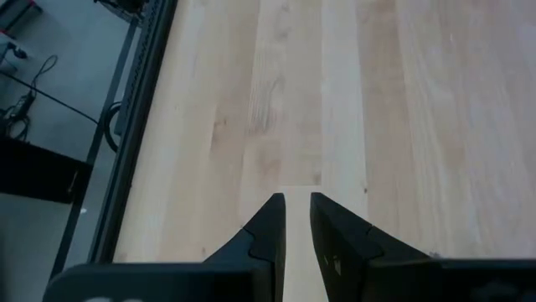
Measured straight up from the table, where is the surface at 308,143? 0.0cm
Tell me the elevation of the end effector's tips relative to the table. 18.6cm
